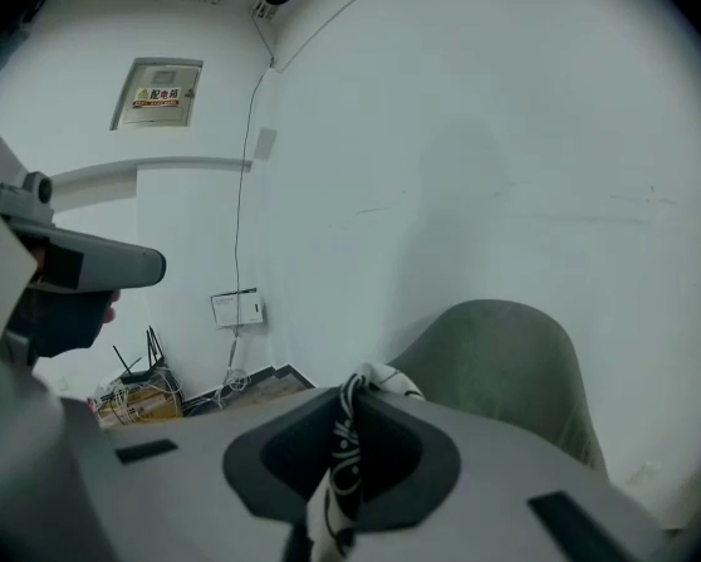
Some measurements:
- camera-to-spot at pixel (246, 230) distance: 1118 millimeters
- distance the spot at pixel (234, 367) to the spot at pixel (256, 244): 861 millimeters
- the spot at pixel (485, 321) camera depth: 344 millimeters
- distance to the spot at pixel (229, 394) minus distance to the spot at pixel (367, 121): 481 millimeters
